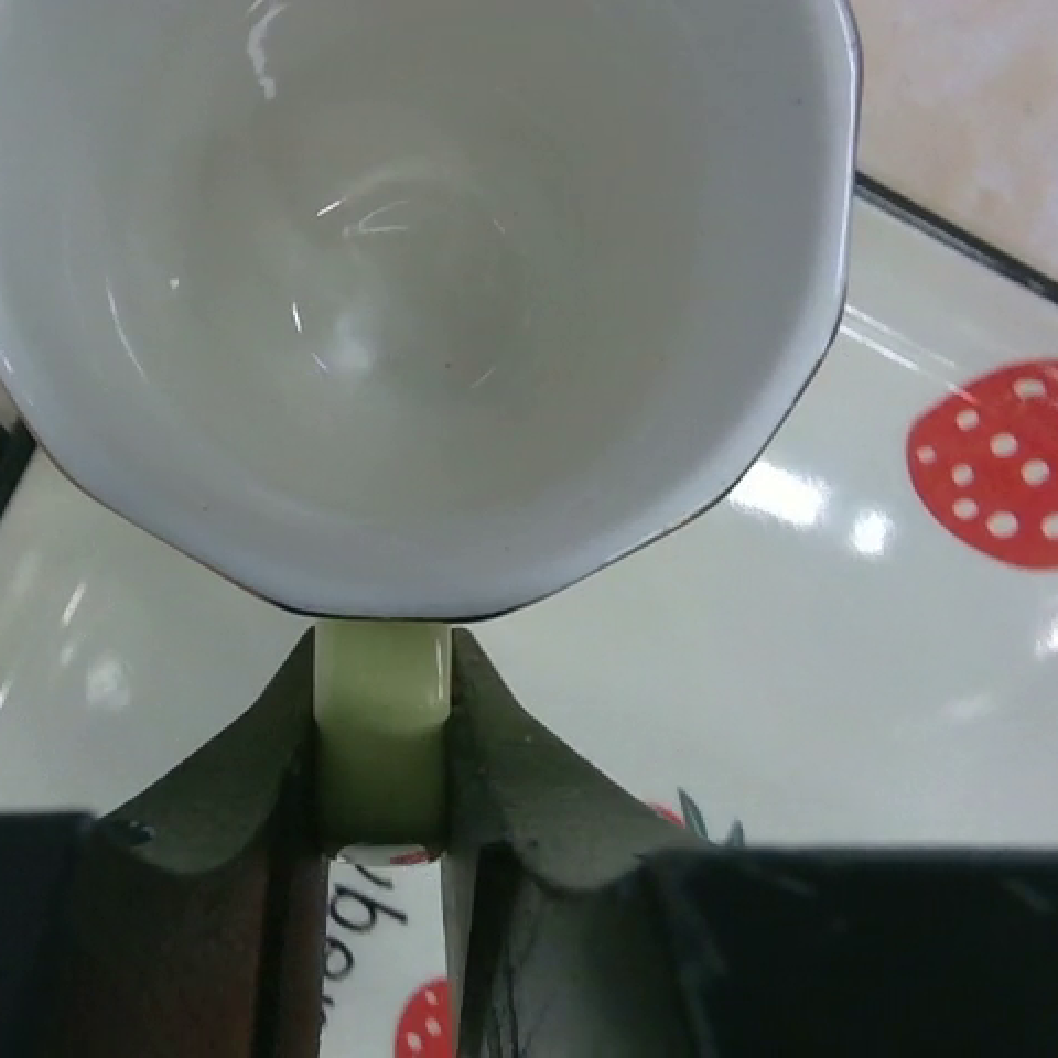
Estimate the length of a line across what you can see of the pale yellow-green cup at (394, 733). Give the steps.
True size ≈ 1.4 cm
Edges: (318, 733), (444, 733)
Size in pixels = 444 − 318 = 126 px
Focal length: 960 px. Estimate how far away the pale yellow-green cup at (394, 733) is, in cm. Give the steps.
Distance from the camera = focal length × true size ÷ size in pixels = 960 × 1.4 ÷ 126 = 10.7 cm
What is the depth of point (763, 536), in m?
0.205
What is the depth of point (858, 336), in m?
0.205
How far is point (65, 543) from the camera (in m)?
0.194
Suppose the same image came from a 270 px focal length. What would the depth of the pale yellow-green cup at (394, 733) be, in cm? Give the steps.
Distance from the camera = focal length × true size ÷ size in pixels = 270 × 1.4 ÷ 126 = 3.0 cm
